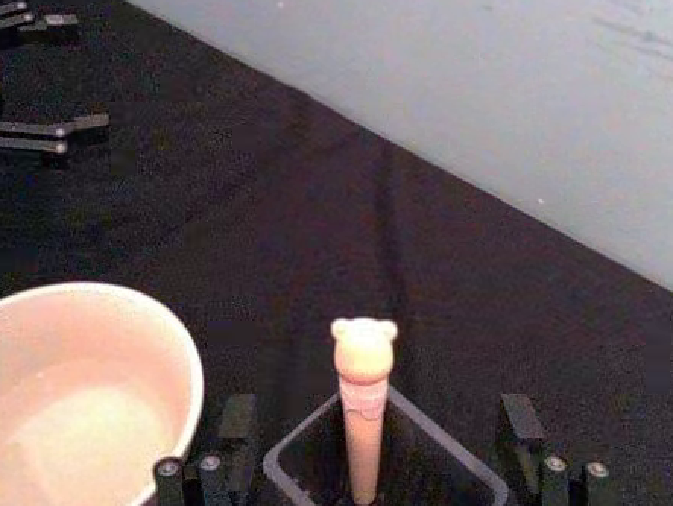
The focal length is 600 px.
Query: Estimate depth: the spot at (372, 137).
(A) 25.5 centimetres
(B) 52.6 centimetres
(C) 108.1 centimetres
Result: B
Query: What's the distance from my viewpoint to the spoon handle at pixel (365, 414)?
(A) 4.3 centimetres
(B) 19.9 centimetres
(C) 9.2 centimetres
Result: B
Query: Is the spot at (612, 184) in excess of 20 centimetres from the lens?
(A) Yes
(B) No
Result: A
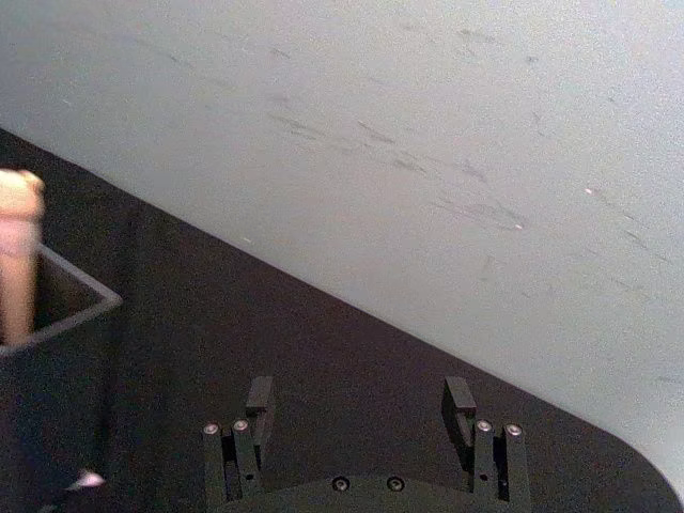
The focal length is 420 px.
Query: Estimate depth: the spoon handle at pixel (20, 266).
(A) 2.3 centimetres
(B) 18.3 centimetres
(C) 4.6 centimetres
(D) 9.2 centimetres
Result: B
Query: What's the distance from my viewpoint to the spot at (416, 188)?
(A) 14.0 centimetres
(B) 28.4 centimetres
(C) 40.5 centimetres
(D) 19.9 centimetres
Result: C
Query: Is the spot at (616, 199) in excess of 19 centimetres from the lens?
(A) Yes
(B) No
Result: A
